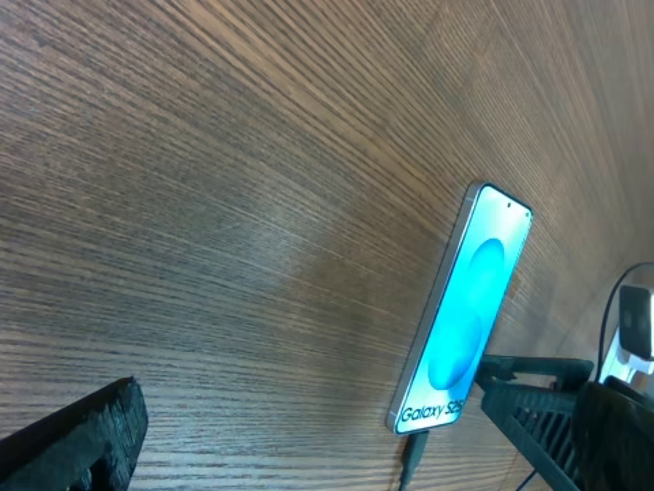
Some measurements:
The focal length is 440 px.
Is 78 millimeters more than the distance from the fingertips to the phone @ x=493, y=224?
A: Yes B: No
B
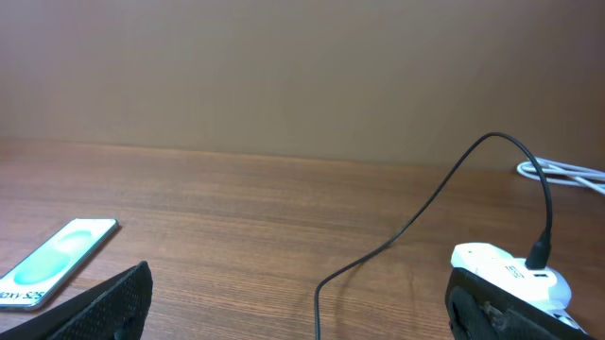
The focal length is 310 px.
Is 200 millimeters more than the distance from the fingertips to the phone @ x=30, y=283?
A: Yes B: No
B
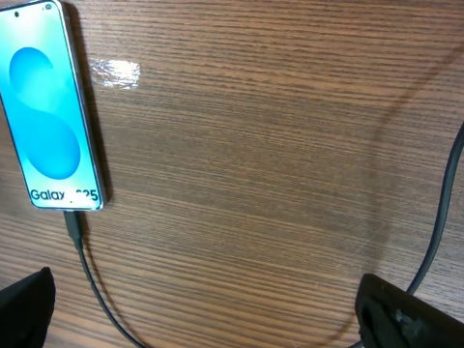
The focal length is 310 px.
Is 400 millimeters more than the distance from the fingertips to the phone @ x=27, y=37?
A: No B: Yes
B
